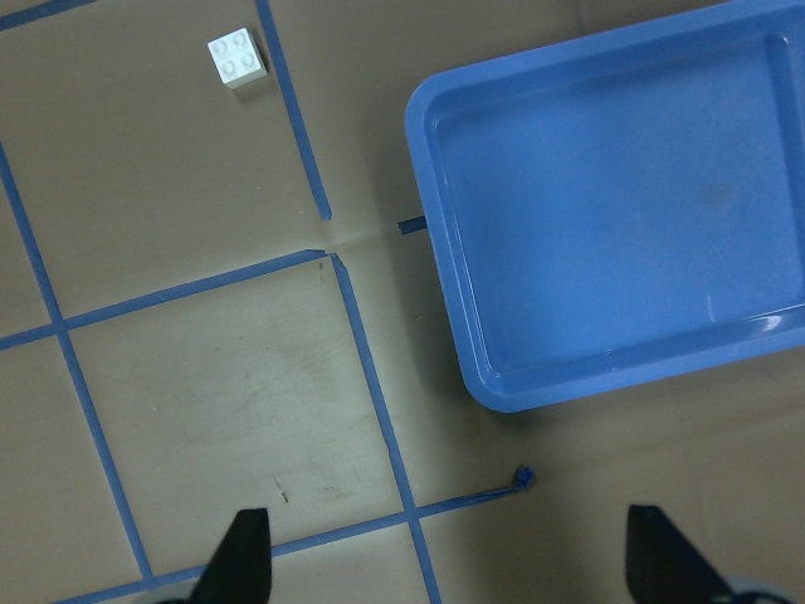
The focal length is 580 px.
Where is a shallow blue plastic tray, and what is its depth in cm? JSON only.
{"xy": [610, 176], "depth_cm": 46.9}
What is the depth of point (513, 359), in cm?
48.8
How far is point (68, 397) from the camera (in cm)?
49.4
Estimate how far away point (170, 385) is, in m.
0.492
